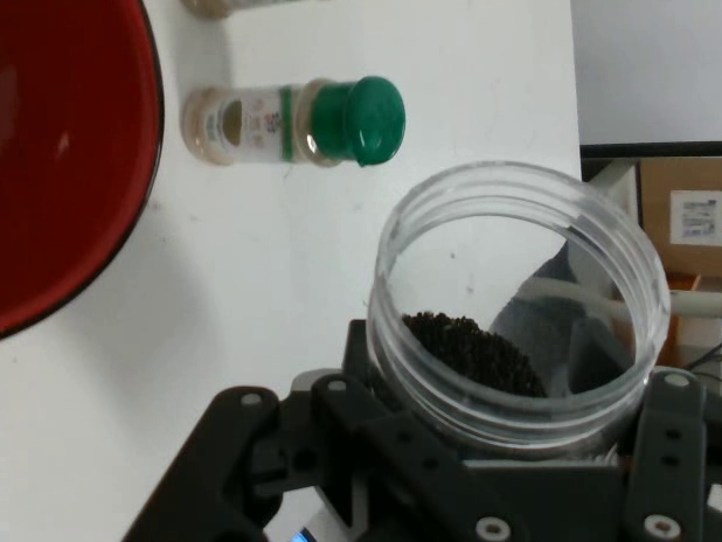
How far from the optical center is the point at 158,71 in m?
0.253

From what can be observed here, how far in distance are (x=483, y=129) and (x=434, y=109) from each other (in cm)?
8.1

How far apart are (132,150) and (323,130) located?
0.252 feet

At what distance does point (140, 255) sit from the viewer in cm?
32.3

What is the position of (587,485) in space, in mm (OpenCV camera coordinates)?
(36, 34, 113)

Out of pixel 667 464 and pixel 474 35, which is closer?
pixel 667 464

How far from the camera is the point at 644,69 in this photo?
1093 mm

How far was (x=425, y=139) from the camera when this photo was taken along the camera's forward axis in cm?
51.4

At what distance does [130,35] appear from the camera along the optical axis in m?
0.244

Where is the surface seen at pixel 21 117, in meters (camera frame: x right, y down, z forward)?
(-0.122, -0.055, 0.258)

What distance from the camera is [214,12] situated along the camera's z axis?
33.4 cm

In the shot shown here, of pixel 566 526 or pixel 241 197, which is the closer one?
pixel 566 526

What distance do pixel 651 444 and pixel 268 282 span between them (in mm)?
293

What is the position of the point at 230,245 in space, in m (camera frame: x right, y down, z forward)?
(-0.068, -0.013, 0.367)

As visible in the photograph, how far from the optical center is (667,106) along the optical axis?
110.0cm

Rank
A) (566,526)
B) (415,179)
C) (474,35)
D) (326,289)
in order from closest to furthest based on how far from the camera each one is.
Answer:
(566,526), (326,289), (415,179), (474,35)

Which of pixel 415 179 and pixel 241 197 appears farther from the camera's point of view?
pixel 415 179

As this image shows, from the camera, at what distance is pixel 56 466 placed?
0.984ft

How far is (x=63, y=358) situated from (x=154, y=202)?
79 millimetres

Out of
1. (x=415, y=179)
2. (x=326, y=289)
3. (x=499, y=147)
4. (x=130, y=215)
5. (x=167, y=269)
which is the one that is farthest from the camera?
(x=499, y=147)

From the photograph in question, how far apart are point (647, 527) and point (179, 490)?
0.067 meters

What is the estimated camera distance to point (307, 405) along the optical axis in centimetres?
14.7

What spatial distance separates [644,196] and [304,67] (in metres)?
1.046
